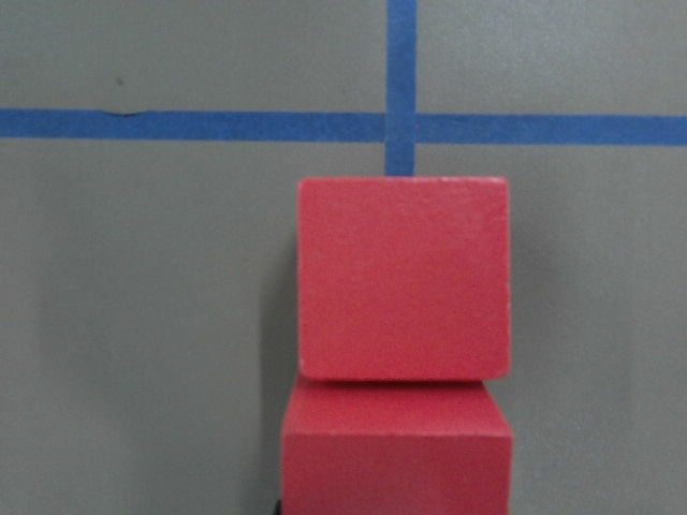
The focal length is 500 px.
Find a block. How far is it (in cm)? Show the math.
Pixel: (404, 258)
Opposite edges: (298, 278), (509, 278)
Apparent size = 509 − 298 = 211 px
Physical size ≈ 5.1 cm
Depth = focal length × physical size / apparent size = 500 × 5.1 / 211 = 12.1 cm
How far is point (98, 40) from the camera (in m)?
0.173
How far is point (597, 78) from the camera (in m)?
0.166
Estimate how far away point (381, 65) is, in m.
0.168
